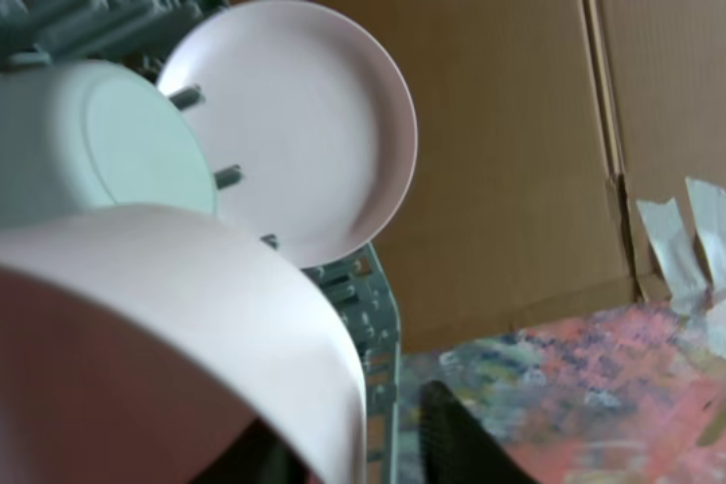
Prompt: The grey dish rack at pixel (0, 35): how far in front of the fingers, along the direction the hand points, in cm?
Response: 14.4 cm

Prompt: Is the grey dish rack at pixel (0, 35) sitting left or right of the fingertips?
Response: Left

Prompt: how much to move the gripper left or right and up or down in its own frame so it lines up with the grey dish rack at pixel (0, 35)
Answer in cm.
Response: 16.4 cm left, 7.1 cm up

